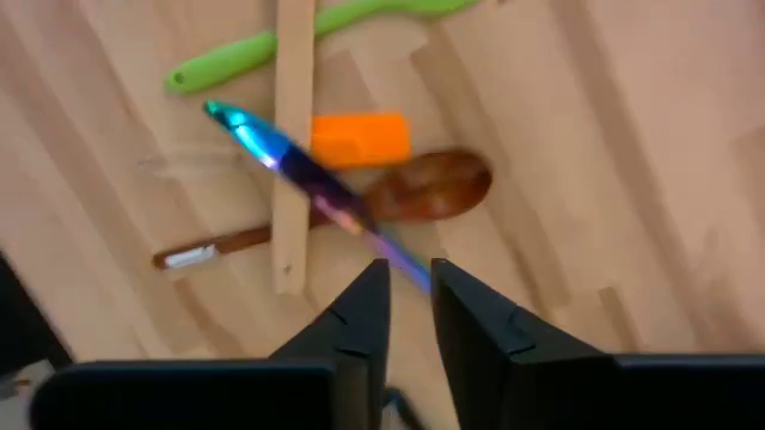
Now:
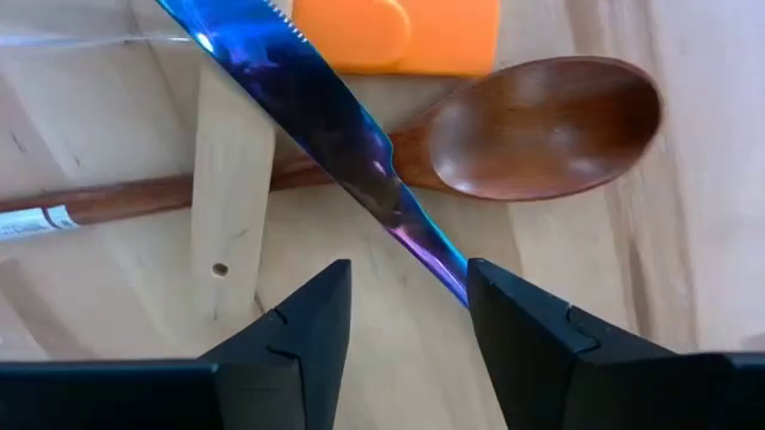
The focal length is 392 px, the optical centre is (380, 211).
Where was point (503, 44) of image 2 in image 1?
[415, 143]
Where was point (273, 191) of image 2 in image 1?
[310, 229]
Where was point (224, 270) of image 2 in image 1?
[288, 269]
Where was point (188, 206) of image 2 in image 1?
[268, 240]
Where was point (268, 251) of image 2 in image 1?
[310, 260]
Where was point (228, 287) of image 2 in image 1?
[291, 278]
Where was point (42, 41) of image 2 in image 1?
[200, 169]
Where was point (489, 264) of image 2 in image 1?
on the gripper
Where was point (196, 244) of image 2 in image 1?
[274, 260]
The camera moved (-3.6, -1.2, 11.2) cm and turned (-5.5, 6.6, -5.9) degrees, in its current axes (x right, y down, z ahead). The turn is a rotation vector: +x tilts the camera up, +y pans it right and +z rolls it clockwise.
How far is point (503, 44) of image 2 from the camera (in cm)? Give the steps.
Same point in image 1: (415, 143)
Lens distortion: small
Corrected for the turn = (415, 143) rotated by (5.5, -6.6, 5.9) degrees = (379, 106)
Parallax in x = 379 − 503 = -124 px
Pixels from centre = 379 − 380 = -1 px
Depth = (focal length × move right − pixels from centre × move ahead) / parallax = (392 × (-3.6) − (-1) × 11.2) / (-124) = (-1411.2 − (-11.2)) / (-124) = -1400 / (-124) = 11.3 cm
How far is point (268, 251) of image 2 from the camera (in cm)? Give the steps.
Same point in image 1: (310, 260)
Lens distortion: small
Corrected for the turn = (310, 260) rotated by (5.5, -6.6, 5.9) degrees = (260, 213)
Parallax in y = 213 − 251 = -38 px
Pixels from centre = 213 − 211 = 2 px
Depth = (focal length × move down − pixels from centre × move ahead) / parallax = (392 × (-1.2) − 2 × 11.2) / (-38) = (-470.4 − 22.4) / (-38) = -492.8 / (-38) = 13.0 cm
